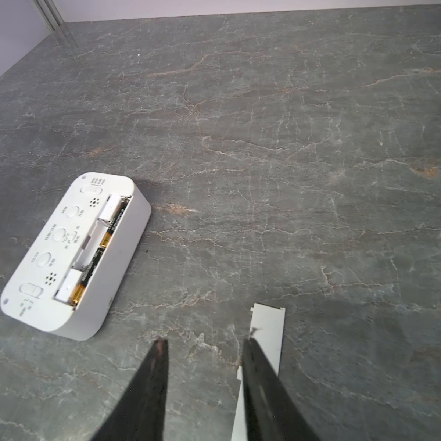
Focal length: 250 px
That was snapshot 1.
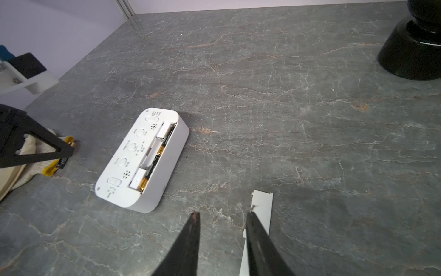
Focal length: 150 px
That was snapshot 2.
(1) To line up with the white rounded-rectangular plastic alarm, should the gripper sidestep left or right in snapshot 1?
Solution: left
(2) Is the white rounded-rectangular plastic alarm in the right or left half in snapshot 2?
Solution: left
